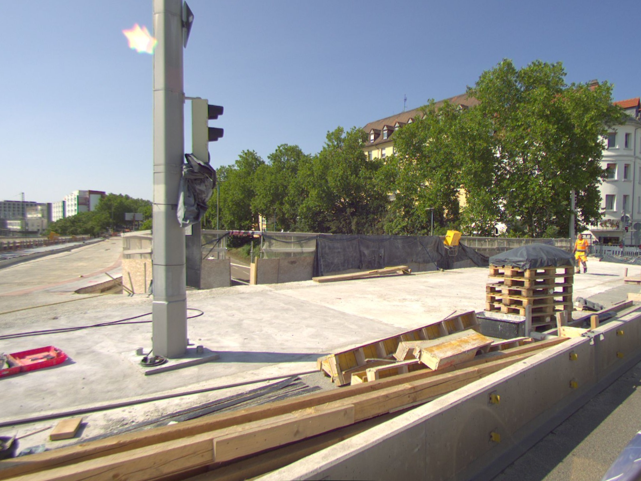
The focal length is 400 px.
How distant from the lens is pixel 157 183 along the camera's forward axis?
485cm

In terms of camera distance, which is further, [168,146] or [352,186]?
[352,186]

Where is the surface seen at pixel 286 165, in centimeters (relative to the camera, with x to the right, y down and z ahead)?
(-574, -1229, 6775)

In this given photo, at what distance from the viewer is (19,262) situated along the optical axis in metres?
25.1

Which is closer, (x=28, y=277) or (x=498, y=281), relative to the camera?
(x=498, y=281)

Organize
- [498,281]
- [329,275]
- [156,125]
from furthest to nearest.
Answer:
1. [329,275]
2. [498,281]
3. [156,125]

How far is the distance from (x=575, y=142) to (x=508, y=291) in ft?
97.0

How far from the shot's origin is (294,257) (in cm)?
1297

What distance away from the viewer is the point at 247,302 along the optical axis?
8461 millimetres

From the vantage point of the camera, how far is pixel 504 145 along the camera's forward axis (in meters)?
32.6

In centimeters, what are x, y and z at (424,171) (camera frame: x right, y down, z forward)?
(1057, -672, 4010)

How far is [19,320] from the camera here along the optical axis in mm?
6840

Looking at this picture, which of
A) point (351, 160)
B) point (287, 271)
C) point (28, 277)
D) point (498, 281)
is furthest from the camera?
point (351, 160)

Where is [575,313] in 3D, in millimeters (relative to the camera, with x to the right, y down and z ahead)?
(5135, 1406, 7881)

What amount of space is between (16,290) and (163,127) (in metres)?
10.2

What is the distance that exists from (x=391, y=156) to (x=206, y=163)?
42.1 m

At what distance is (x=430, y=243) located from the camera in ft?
58.0

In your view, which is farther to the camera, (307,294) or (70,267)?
(70,267)

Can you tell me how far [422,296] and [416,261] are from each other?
739 centimetres

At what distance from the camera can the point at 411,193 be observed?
4104 centimetres

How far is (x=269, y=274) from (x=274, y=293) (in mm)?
2899

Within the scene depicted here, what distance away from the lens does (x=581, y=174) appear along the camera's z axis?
3008cm

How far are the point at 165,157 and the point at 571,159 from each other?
3401 cm
